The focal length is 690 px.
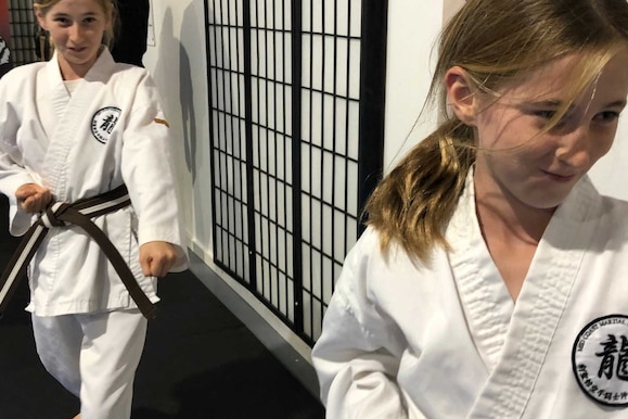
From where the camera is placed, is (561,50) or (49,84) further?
(49,84)

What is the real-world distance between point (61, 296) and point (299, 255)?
1.36m

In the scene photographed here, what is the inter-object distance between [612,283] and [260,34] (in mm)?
2534

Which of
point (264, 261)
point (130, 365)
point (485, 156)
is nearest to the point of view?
point (485, 156)

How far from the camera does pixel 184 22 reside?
13.4 ft

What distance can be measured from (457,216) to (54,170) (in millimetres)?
1295

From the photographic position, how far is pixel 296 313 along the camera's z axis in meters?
3.18

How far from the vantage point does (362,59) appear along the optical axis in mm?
2326

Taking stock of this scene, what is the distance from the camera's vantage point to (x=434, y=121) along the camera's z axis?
2100mm

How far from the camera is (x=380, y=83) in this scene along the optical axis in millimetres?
2324

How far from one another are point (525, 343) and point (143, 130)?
1317 millimetres

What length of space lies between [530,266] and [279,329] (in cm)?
245

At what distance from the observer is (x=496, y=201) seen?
1.06m

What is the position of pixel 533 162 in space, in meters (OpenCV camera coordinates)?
(0.29, -0.06, 0.92)

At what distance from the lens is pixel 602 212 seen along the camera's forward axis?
102cm

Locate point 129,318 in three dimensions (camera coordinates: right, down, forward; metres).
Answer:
(-0.52, 0.31, 1.96)

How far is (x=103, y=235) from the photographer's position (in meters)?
1.94

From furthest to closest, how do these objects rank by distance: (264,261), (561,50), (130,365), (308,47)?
1. (264,261)
2. (308,47)
3. (130,365)
4. (561,50)

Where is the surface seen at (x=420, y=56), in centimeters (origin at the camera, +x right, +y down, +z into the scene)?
(33, -47, 214)

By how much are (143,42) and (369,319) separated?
9.87 feet

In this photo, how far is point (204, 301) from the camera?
3.71 m

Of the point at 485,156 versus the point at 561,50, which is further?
the point at 485,156
